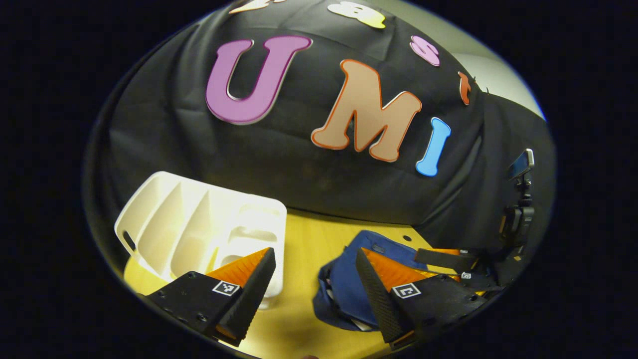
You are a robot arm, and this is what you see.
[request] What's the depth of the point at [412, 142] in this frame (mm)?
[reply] ~481 millimeters
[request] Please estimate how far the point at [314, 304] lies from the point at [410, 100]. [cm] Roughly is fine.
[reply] ~72 centimeters
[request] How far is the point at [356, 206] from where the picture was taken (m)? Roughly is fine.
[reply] ~0.61 meters
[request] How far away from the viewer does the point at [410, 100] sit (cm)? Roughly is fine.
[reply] ~39 centimeters
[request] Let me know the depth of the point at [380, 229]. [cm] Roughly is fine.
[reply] ~68 centimeters
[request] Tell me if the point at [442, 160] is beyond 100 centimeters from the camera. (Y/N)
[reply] N
